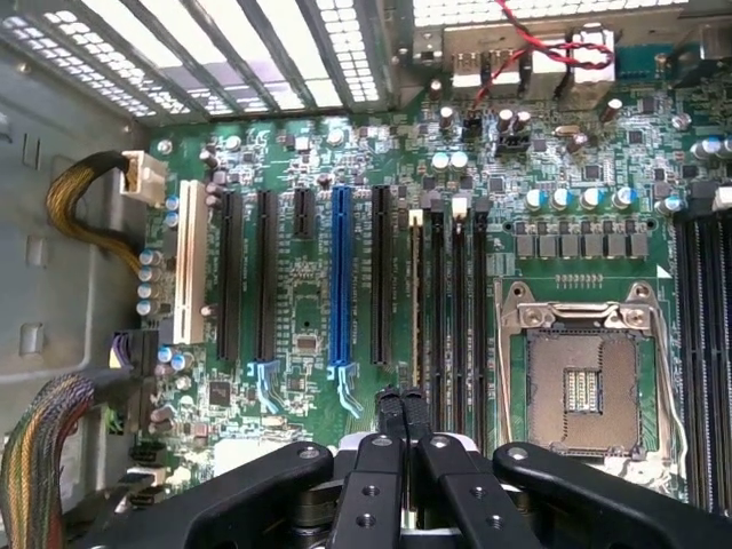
Which is the closer of the two, the point at (219, 73) or the point at (432, 471)?
=> point at (432, 471)
quick q: the bare processor socket at pixel (585, 388) under 100 mm from the cam?
=> No.
I'm wondering how far the point at (350, 370) is from the bare processor socket at pixel (585, 388). Report lengths in millimeters. Roughly is fine.
=> 111
So is the point at (142, 157) further from the camera than 500 mm, would you say?
=> No.
Depth reading at the point at (668, 20)? Report lengths in millimeters. Roughly is fine.
=> 191
